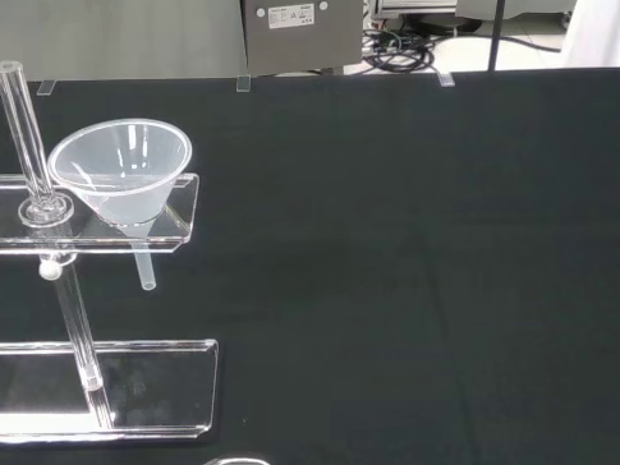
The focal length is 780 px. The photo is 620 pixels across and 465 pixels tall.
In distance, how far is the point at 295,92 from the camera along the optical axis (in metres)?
1.030

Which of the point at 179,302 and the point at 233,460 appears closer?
the point at 233,460

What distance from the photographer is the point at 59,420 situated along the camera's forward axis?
0.609 metres

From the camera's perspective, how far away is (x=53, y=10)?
1.684 meters

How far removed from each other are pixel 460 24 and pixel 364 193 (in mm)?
1776

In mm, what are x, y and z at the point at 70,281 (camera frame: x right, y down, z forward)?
(-171, 35, 554)

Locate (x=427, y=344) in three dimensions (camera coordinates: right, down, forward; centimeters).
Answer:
(10.2, 9.8, 68.0)

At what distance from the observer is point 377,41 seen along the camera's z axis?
8.029 ft

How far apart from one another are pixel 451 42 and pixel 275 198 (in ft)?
5.751

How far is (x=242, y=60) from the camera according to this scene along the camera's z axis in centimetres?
187.6

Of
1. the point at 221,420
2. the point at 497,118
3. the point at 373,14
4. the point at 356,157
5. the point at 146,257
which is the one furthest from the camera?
the point at 373,14

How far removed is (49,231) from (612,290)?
0.510 metres

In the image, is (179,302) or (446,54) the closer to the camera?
(179,302)

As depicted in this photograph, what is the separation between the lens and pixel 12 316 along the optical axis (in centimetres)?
69.9

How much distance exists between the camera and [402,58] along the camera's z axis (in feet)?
7.753

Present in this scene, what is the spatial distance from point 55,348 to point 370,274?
295 mm

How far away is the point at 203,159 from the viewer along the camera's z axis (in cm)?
90.6

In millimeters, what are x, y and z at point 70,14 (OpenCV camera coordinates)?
(-515, -469, 1699)

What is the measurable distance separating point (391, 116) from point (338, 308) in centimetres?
35.6

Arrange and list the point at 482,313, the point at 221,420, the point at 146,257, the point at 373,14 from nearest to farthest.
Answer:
the point at 146,257, the point at 221,420, the point at 482,313, the point at 373,14

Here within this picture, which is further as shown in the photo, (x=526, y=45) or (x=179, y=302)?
(x=526, y=45)

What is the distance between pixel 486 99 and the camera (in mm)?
1024

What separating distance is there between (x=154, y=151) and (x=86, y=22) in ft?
4.324
